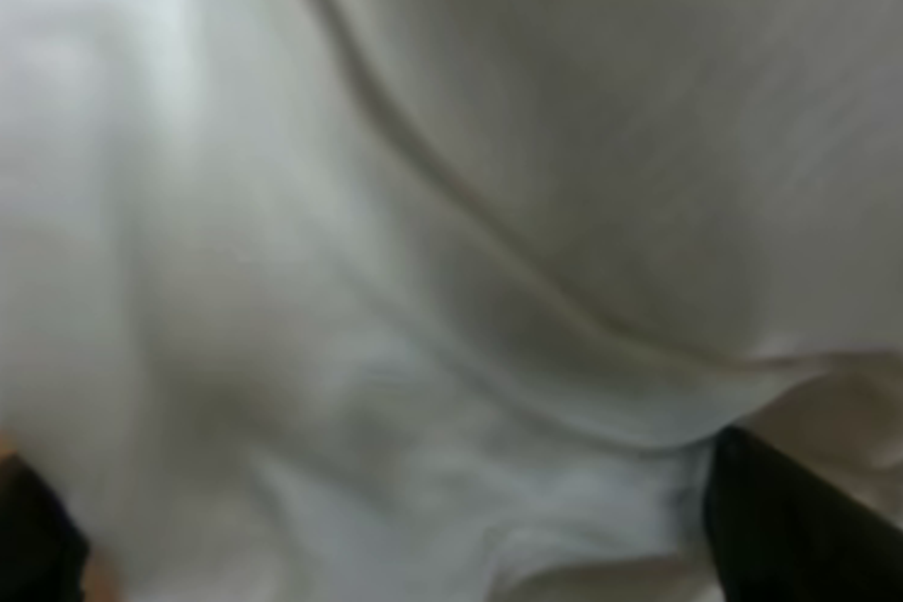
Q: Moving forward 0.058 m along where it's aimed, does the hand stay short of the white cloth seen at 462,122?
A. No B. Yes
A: A
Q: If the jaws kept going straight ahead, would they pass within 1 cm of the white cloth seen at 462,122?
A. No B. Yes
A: A
